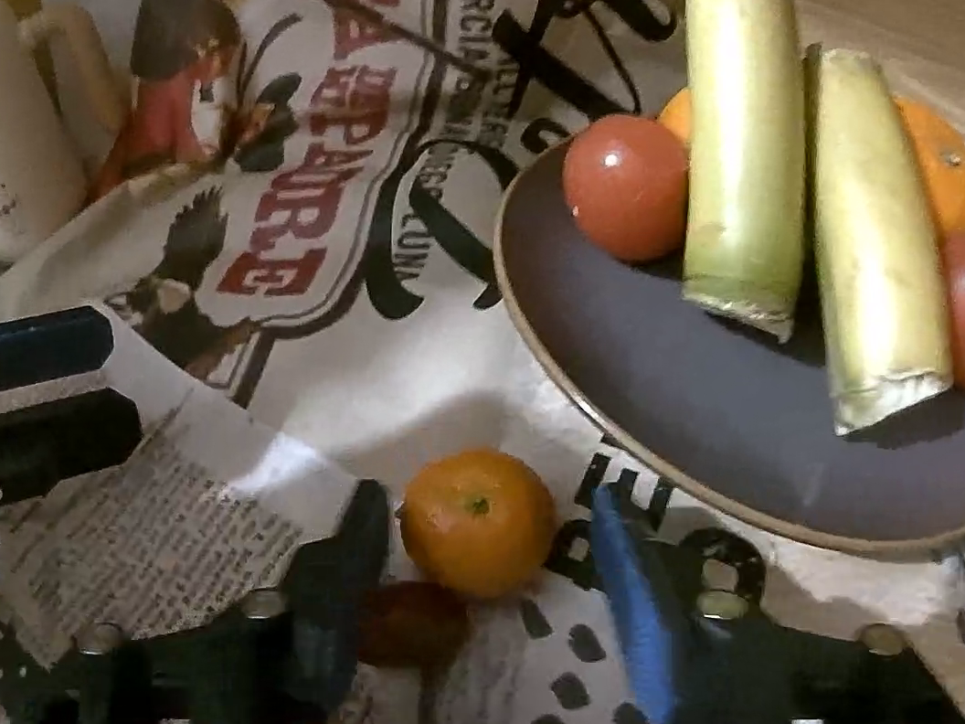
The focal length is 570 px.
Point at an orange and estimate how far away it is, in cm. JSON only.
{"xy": [475, 512], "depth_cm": 11.2}
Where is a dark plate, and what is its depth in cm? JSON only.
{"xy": [729, 412], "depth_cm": 13.7}
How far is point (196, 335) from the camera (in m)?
0.178
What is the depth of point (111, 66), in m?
0.236
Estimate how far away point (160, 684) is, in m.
0.061
